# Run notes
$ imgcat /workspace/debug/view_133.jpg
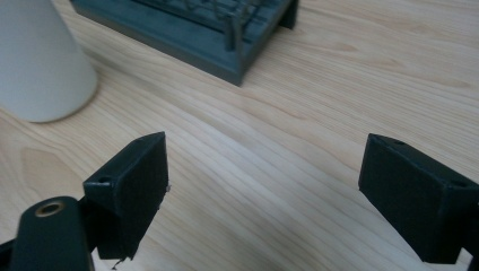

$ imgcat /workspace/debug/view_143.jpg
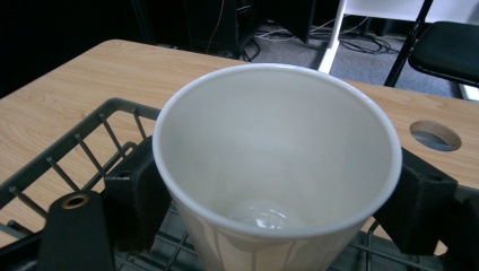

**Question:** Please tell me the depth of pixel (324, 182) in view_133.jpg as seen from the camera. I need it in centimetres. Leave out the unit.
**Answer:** 14.4

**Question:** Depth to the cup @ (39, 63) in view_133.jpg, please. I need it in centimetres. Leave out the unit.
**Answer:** 15.0

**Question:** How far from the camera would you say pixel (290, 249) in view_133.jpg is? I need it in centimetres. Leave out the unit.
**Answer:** 12.4

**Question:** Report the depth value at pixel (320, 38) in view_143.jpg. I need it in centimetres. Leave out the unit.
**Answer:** 184.0

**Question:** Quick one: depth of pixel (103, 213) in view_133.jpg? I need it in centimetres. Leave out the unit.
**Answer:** 6.2

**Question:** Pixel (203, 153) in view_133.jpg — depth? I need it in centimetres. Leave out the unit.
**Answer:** 16.0

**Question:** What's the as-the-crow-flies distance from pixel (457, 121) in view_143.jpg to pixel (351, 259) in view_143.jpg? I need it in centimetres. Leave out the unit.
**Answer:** 25.1

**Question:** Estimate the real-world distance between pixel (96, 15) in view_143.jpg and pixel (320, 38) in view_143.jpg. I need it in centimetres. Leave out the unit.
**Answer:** 148.0

